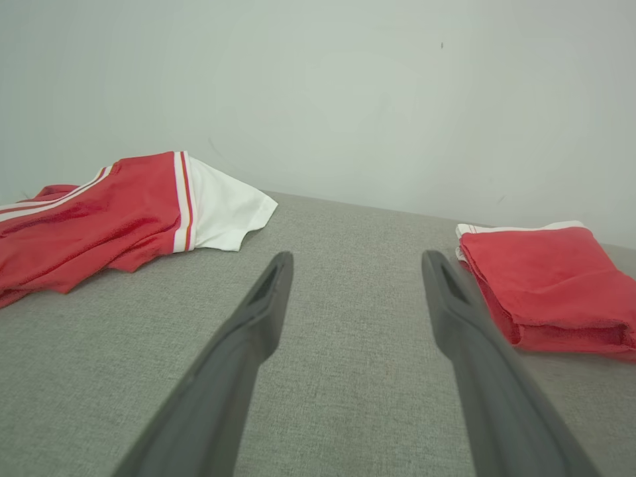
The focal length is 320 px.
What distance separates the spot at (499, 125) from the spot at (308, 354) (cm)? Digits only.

54.9

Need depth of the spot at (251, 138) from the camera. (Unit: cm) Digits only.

65.6

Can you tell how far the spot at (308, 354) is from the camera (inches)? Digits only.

9.3

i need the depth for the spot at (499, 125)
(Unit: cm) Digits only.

55.7

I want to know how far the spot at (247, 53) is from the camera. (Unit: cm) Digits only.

59.5

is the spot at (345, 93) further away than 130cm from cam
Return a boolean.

False

